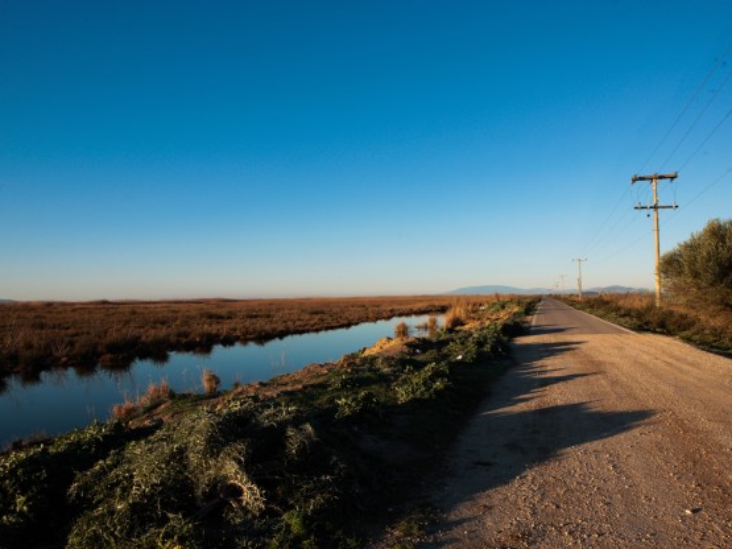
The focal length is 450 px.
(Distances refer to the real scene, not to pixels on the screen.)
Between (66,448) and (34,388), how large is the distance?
50.8 ft

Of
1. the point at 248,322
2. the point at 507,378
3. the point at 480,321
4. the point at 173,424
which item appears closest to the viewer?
the point at 173,424

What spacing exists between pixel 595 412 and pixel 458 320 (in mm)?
24157

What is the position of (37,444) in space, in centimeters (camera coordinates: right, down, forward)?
(-651, 337, 919)

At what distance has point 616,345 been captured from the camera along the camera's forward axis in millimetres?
17877

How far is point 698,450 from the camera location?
6.31m

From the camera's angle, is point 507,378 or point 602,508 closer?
point 602,508

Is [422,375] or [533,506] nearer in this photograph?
[533,506]

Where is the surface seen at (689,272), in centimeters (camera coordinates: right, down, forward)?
(1410, -7, 1939)

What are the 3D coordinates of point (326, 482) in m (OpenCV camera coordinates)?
(-0.44, 2.34, 5.11)

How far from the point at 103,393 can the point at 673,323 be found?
26.4 m

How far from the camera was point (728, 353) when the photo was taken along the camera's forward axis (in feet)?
51.9

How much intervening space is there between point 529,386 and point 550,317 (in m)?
26.6

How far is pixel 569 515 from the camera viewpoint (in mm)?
4636

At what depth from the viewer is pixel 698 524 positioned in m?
4.34

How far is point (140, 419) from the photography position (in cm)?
1044

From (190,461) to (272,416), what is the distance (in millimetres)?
1264

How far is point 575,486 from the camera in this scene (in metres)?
5.33

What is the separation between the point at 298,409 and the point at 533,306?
52862mm

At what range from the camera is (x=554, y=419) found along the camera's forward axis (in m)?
8.22

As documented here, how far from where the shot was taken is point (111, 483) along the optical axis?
5.04 meters

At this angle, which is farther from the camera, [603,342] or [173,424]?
[603,342]

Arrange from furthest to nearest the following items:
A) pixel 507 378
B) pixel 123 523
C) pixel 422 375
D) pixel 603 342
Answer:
pixel 603 342
pixel 507 378
pixel 422 375
pixel 123 523
